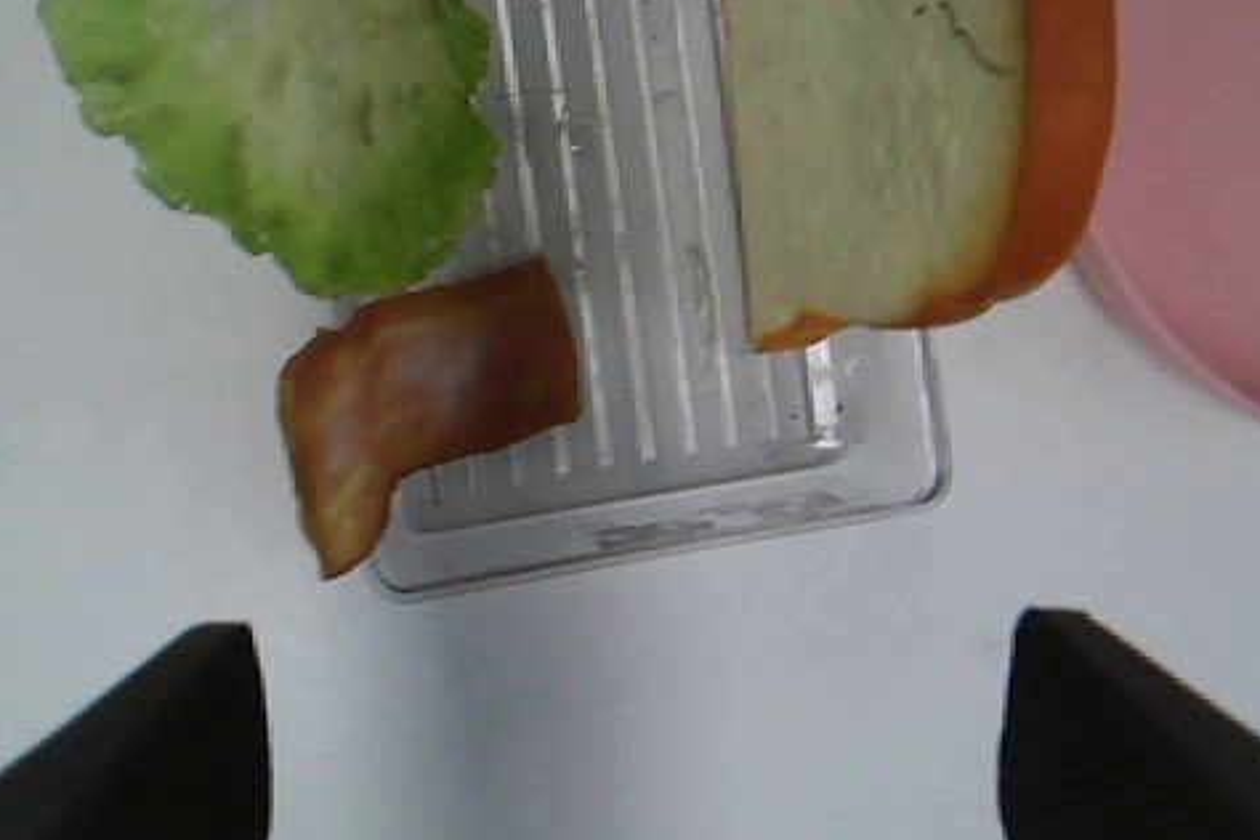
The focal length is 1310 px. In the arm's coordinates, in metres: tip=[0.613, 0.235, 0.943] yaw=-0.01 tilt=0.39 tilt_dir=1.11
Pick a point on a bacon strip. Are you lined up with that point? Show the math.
Bacon strip: at (450, 370)
Spot straight below the gripper: (464, 474)
Error right in the picture ≈ -0.004 m
Error up in the picture ≈ 0.026 m
Picture right, in the arm's axes = (cos(yaw), sin(yaw)) = (cos(-0.01), sin(-0.01)) = (1.000, -0.010)
Picture up, in the arm's axes = (-sin(yaw), cos(yaw)) = (0.010, 1.000)
Move = error right × picture right + error up × picture up = -0.004 × (1.000, -0.010) + 0.026 × (0.010, 1.000) = (-0.004, 0.026) m
New position = tip + move = (0.613, 0.235) + (-0.004, 0.026) = (0.609, 0.261) m
Length of the move = √((-0.004)² + 0.026²) = 0.026 m
Lined up (within 0.02 m)? 0.026 ≥ 0.02, so no
